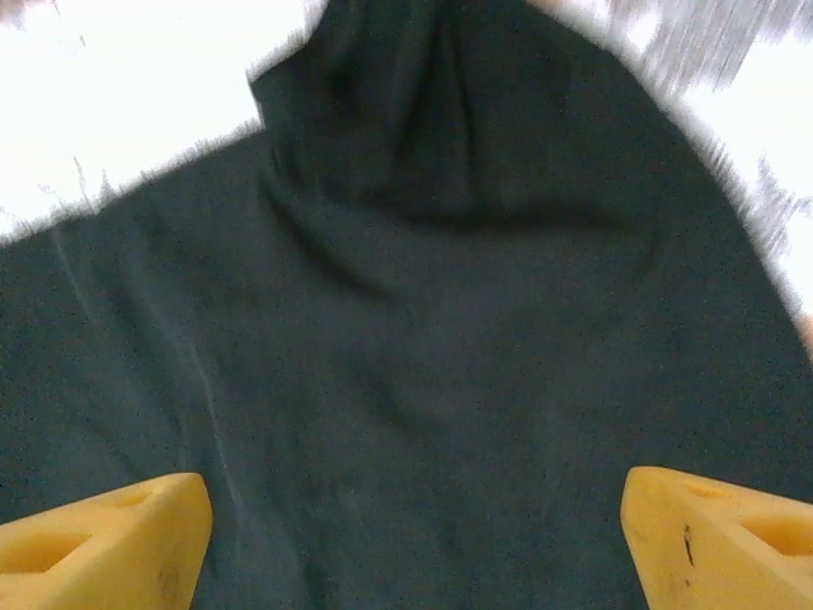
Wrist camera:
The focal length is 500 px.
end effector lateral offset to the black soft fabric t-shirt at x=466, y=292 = Right: 3.1 centimeters.
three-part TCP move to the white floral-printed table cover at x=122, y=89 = Left: 19.6 centimeters, up: 6.3 centimeters, forward: 29.9 centimeters.
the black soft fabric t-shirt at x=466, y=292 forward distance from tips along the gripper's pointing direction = 17.5 centimeters.
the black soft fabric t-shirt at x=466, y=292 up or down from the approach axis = Down.
